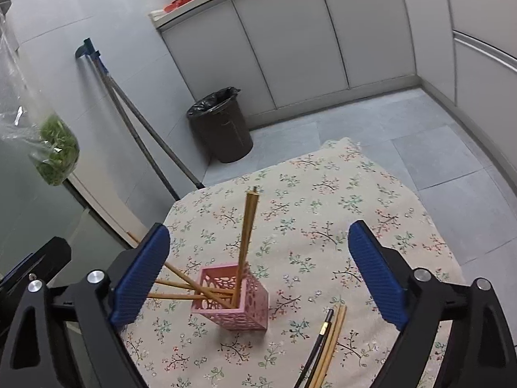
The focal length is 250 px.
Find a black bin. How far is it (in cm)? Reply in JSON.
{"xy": [216, 116], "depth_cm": 107.0}
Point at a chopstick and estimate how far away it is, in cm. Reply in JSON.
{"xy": [251, 195], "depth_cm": 27.4}
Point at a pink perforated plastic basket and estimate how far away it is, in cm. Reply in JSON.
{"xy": [251, 314], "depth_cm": 28.4}
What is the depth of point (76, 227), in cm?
40.3
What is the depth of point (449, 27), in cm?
60.4
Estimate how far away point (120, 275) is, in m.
0.070
